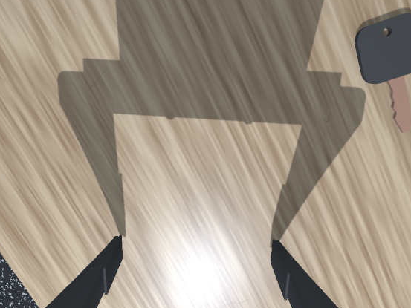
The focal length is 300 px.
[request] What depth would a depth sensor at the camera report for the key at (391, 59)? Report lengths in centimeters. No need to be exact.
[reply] 14
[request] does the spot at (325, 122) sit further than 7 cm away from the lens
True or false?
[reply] true
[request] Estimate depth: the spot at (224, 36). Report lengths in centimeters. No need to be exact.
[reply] 15
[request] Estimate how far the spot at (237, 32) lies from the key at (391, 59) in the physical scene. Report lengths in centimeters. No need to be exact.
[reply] 7
